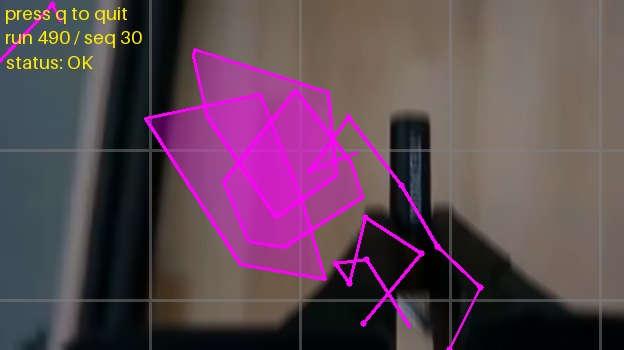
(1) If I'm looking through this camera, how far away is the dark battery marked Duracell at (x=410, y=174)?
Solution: 9.5 cm
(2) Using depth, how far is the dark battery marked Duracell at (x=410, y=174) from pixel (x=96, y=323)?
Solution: 14.3 cm
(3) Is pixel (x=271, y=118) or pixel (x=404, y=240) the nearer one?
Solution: pixel (x=404, y=240)
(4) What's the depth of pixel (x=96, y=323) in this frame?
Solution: 17.7 cm
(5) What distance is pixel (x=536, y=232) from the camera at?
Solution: 16.8 cm
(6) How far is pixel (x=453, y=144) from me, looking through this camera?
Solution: 17.4 cm
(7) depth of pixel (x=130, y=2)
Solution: 18.1 cm
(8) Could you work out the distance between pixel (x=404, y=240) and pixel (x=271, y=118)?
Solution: 11.0 cm
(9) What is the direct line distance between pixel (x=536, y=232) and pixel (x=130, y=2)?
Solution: 18.7 cm
